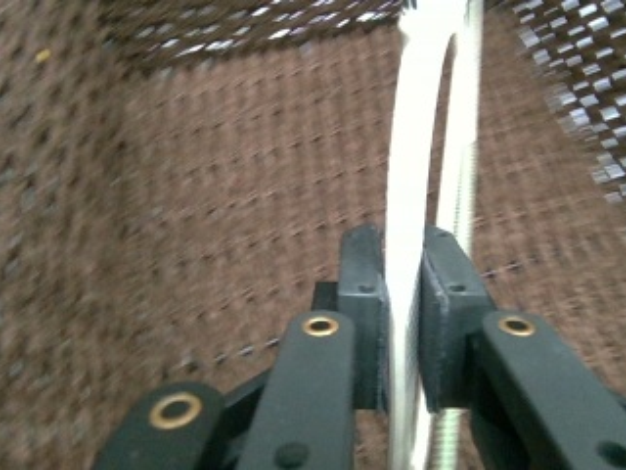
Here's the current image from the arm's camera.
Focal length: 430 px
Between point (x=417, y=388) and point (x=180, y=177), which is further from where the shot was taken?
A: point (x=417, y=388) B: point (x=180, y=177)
B
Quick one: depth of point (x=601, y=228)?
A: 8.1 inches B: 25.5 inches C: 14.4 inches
A
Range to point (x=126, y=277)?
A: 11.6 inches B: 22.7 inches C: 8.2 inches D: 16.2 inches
C
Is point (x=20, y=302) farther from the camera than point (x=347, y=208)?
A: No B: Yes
A
